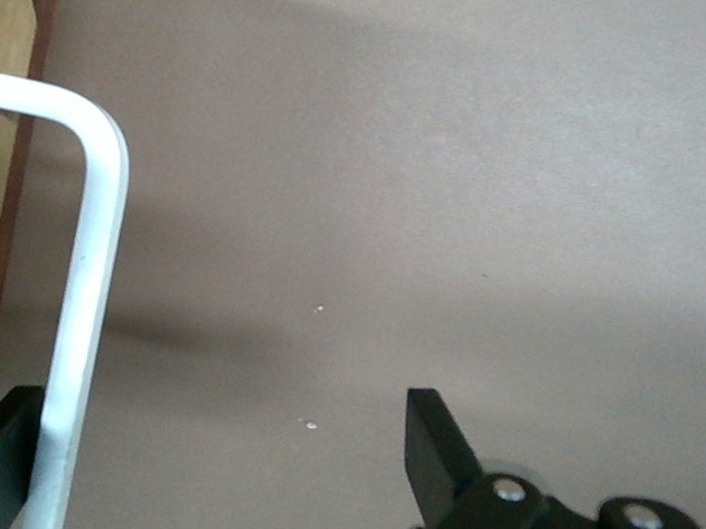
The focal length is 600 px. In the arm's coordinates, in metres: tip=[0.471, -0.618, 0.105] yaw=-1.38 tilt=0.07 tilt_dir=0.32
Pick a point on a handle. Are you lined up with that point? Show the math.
Handle: pixel (83, 279)
Where the gripper would land: (246, 323)
Gap right in the image ≈ -0.028 m
Gap up in the image ≈ 0.044 m
Image right, in the arm's axes = (cos(yaw), sin(yaw)) = (cos(-1.38), sin(-1.38)) = (0.190, -0.982)
Image up, in the arm's axes = (-sin(yaw), cos(yaw)) = (0.982, 0.190)
Move = gap right × image right + gap up × image up = -0.028 × (0.190, -0.982) + 0.044 × (0.982, 0.190) = (0.038, 0.036) m
Target = tip + move = (0.471, -0.618) + (0.038, 0.036) = (0.509, -0.582) m
Distance to move = √(0.038² + 0.036²) = 0.052 m
Lined up (within 0.02 m)? 0.052 ≥ 0.02, so no
